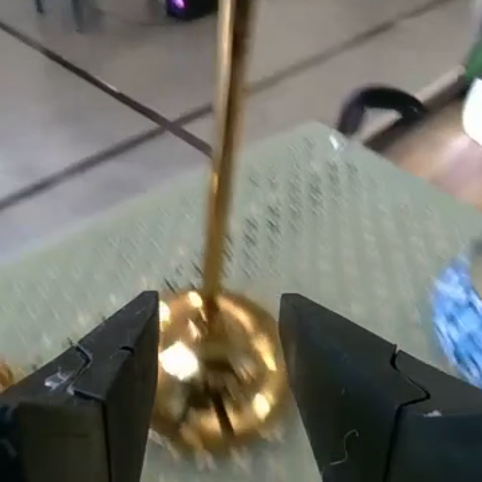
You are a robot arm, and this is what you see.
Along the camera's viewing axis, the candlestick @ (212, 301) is 0.157 metres out.
